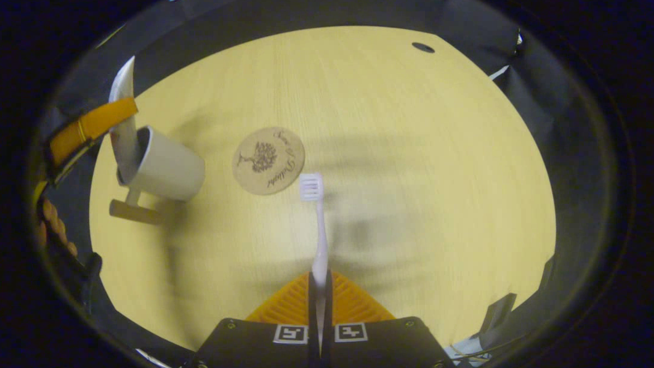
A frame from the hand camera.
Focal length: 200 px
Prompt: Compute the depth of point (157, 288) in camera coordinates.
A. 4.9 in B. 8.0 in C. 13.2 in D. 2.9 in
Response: B. 8.0 in

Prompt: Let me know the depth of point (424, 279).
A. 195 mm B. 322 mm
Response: A. 195 mm

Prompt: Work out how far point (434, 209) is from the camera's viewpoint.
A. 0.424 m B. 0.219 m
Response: B. 0.219 m

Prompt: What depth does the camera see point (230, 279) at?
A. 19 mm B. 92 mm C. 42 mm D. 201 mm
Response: D. 201 mm

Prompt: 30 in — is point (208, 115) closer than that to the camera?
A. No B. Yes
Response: B. Yes

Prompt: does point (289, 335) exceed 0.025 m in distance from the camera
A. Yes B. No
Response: A. Yes

